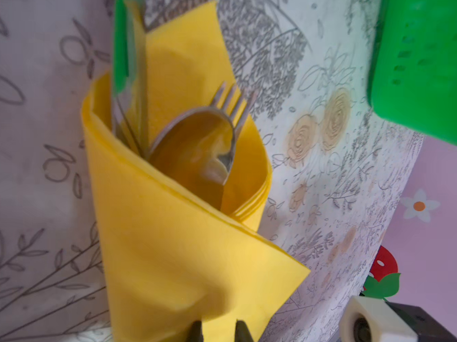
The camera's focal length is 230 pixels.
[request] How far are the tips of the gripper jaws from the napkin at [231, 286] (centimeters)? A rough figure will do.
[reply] My estimate: 2cm.
